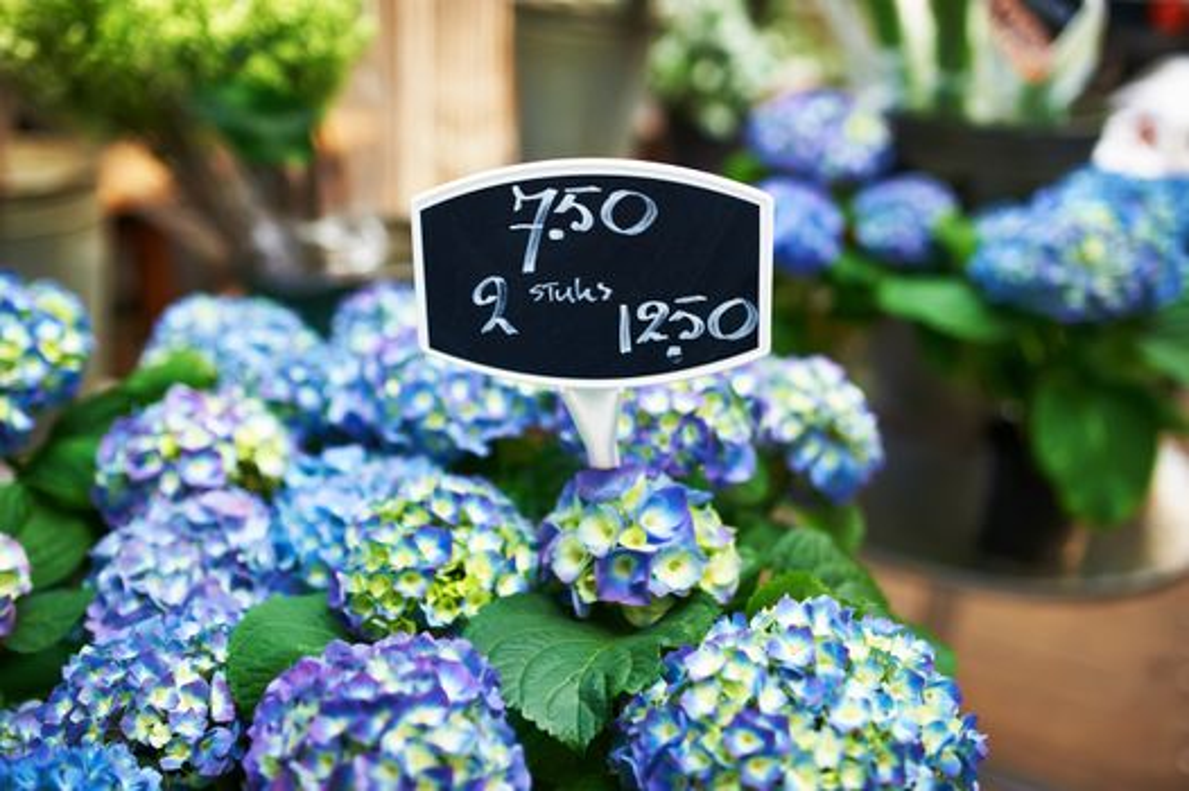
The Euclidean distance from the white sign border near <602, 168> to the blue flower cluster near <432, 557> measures 0.163 m.
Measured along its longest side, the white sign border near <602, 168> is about 0.133 m.
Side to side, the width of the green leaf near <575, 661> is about 0.080 m.
